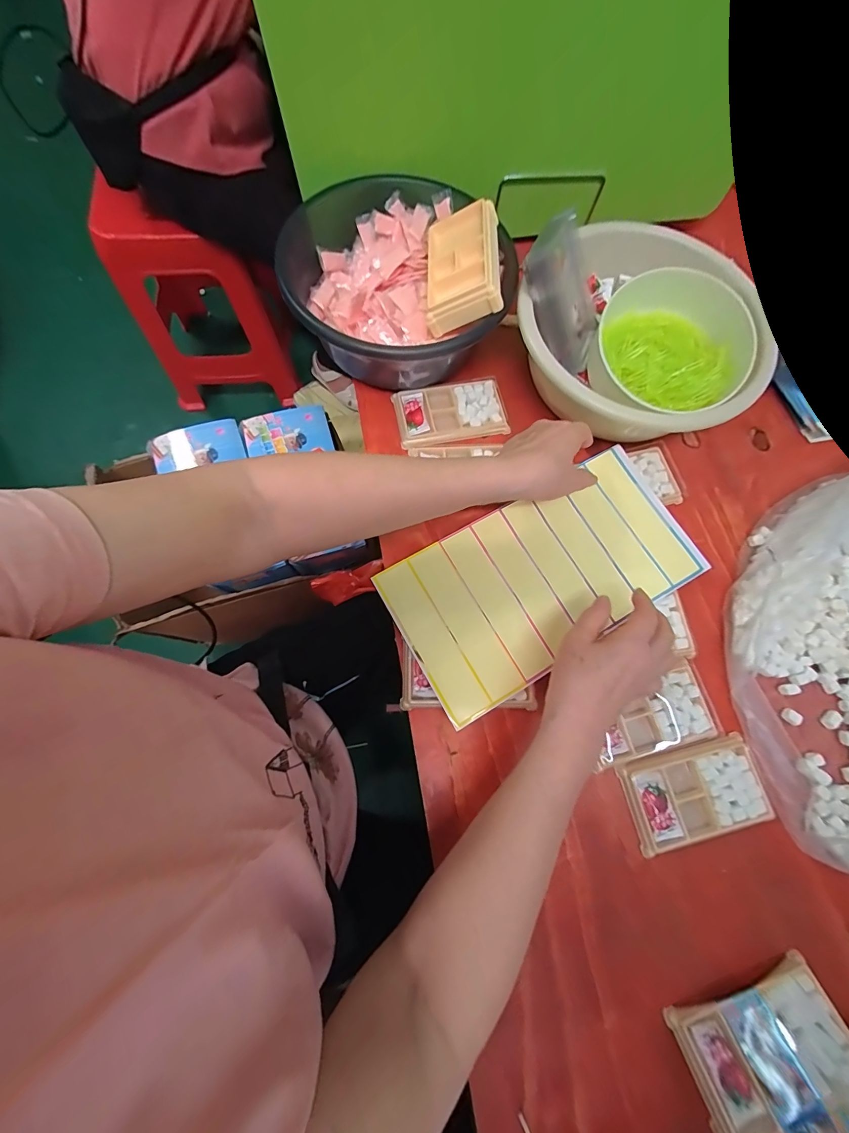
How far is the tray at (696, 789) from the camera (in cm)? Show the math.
Endpoints: (631, 813), (758, 774)
Physical size ≈ 12.9 cm
Size in pixels = √((758 − 631)² + (813 − 774)²) = 133 px
Focal length ≈ 390 px
Distance from the camera = focal length × physical size / size in pixels = 390 × 12.9 / 133 = 37.8 cm
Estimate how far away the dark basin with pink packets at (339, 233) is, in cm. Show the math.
Endpoints: (277, 281), (518, 281)
Physical size ≈ 28.6 cm
Size in pixels = 518 − 277 = 241 px
Distance from the camera = focal length × physical size / size in pixels = 390 × 28.6 / 241 = 46.3 cm
